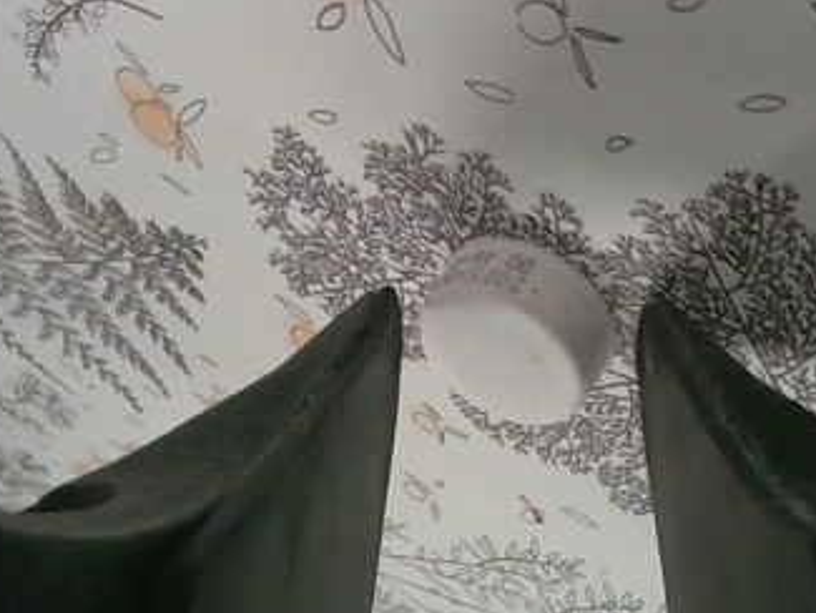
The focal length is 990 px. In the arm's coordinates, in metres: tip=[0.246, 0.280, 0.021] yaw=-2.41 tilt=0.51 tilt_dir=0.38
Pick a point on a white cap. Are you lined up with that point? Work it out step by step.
White cap: at (518, 325)
Going straight down, the gripper lands at: (518, 316)
Gap right in the picture ≈ 0.000 m
Gap up in the picture ≈ -0.001 m
Picture right, in the arm's axes = (cos(yaw), sin(yaw)) = (cos(-2.41), sin(-2.41)) = (-0.744, -0.668)
Picture up, in the arm's axes = (-sin(yaw), cos(yaw)) = (0.668, -0.744)
Move = gap right × picture right + gap up × picture up = 0.000 × (-0.744, -0.668) + (-0.001) × (0.668, -0.744) = (-0.001, 0.001) m
New position = tip + move = (0.246, 0.280) + (-0.001, 0.001) = (0.245, 0.281) m
Distance to move = √((-0.001)² + 0.001²) = 0.001 m
Lined up (within 0.02 m)? 0.001 < 0.02, so yes
